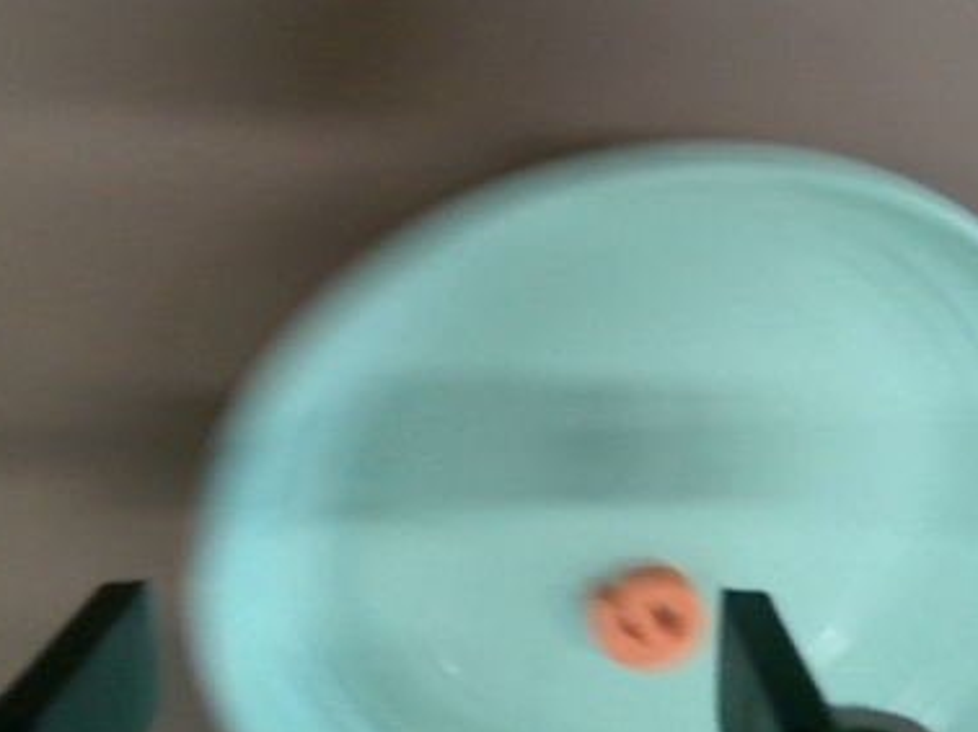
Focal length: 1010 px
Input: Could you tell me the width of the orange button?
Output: 25 mm.
